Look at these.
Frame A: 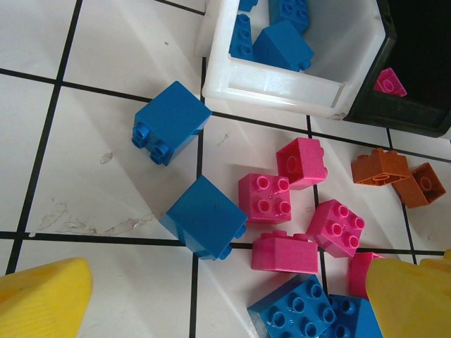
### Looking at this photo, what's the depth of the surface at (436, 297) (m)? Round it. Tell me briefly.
0.07m from the camera.

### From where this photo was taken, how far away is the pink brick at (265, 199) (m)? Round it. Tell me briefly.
Around 0.19m.

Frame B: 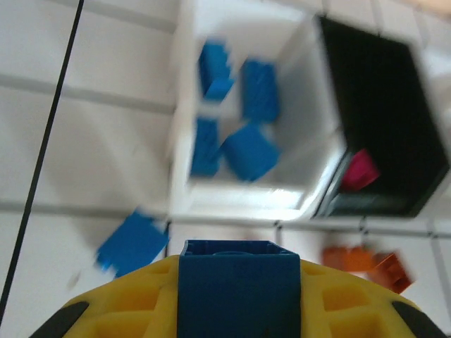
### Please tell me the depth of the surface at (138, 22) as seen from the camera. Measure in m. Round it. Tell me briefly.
Roughly 0.28m.

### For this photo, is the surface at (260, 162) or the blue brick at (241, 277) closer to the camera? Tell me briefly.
The blue brick at (241, 277) is closer.

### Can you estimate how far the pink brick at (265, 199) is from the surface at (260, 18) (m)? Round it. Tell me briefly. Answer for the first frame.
It comes to 0.18m.

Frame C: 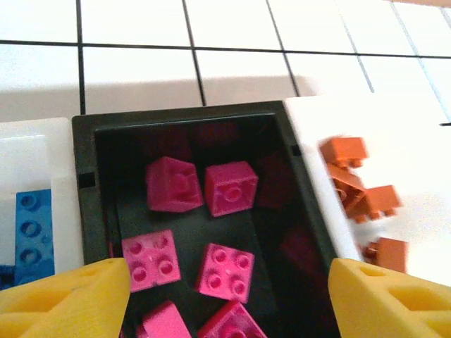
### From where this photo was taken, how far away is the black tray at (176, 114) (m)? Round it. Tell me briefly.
I'd estimate 0.15m.

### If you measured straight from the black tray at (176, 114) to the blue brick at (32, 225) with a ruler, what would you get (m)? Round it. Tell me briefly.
About 0.11m apart.

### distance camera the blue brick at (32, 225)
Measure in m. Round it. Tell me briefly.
0.16m or so.

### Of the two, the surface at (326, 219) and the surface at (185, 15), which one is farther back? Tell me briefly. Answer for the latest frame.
the surface at (185, 15)

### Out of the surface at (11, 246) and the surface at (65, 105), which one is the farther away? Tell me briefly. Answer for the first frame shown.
My answer is the surface at (65, 105).

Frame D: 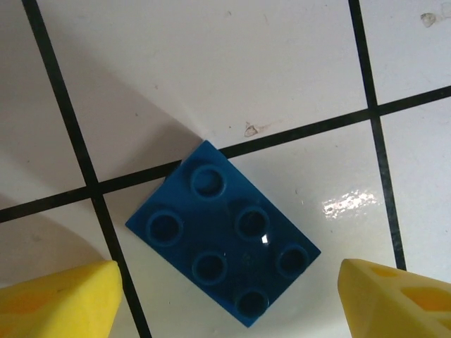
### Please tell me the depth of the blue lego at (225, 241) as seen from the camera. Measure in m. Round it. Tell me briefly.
It's roughly 0.09m from the lens.

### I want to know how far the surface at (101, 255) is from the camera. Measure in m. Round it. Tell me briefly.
About 0.09m.

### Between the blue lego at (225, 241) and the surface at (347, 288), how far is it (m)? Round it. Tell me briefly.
I get 0.04m.

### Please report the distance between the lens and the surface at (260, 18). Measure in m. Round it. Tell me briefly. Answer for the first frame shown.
Roughly 0.27m.

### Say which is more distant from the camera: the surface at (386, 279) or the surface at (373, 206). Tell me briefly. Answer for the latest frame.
I think the surface at (373, 206).

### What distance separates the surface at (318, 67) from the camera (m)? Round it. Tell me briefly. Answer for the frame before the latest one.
0.30m, roughly.

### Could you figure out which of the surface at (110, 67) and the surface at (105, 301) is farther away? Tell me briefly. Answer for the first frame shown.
It's the surface at (110, 67).

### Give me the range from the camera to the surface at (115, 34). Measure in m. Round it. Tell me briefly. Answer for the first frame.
That's 0.21m.

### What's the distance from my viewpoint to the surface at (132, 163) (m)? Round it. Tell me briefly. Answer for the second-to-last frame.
0.17m.

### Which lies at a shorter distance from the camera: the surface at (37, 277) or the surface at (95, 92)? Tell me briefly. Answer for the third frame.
The surface at (37, 277) is in front.

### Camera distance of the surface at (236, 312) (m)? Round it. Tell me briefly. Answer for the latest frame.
0.09m from the camera.

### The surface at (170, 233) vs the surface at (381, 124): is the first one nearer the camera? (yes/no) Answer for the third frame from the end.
Yes

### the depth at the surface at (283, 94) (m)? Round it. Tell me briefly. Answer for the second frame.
It's roughly 0.27m from the lens.

